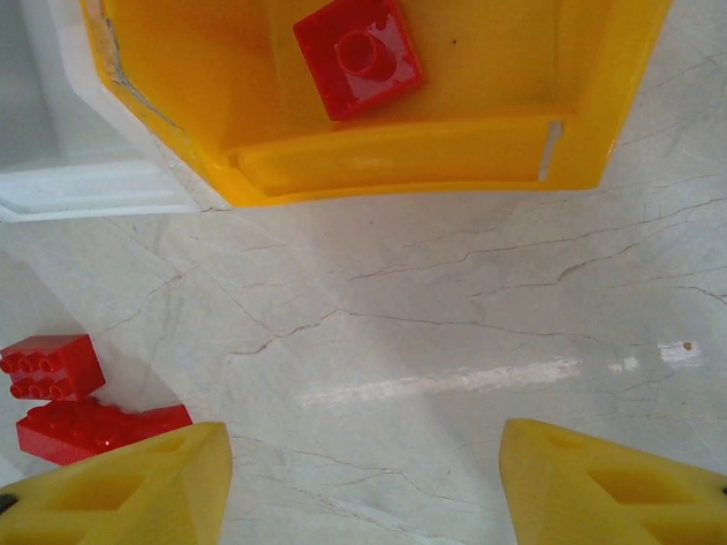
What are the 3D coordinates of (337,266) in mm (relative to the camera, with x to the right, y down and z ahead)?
(-11, -2, 194)

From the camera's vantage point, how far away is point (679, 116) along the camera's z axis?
14.3cm

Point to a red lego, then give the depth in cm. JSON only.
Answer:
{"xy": [360, 53], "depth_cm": 14.3}

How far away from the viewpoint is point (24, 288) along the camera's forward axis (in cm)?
25.7

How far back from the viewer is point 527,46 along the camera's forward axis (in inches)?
5.80

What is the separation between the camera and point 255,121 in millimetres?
156

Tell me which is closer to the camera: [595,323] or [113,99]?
[113,99]

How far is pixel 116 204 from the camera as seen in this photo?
174 mm

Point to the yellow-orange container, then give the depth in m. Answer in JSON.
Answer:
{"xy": [396, 157], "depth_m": 0.131}

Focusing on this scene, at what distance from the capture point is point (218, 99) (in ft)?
0.453

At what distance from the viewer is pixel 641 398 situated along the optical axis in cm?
17.3

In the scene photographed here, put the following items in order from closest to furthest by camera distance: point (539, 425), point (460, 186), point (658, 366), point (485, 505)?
point (539, 425) < point (460, 186) < point (658, 366) < point (485, 505)

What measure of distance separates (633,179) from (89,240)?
24.6cm

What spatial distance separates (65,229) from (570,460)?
10.04 inches

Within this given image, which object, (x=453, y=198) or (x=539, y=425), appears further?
(x=453, y=198)

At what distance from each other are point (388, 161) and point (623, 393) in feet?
0.422

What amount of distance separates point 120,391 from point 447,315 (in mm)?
197

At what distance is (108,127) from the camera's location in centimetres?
20.3

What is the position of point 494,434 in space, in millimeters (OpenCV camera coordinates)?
(57, 70, 196)
